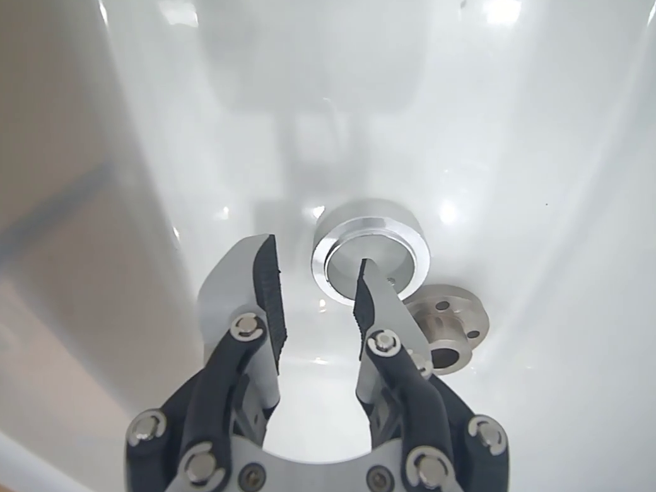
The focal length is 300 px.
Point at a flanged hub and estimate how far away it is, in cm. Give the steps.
Location: (453, 319)
Opposite edges: (435, 284), (469, 362)
Apparent size = sqrt((469 - 435)^2 + (362 - 284)^2) = 85 px
Real size: about 4.1 cm
Depth = focal length * real size / apparent size = 300 * 4.1 / 85 = 14.5 cm
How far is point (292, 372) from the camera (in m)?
0.200
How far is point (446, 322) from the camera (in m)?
0.140
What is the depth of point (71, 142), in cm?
8.5
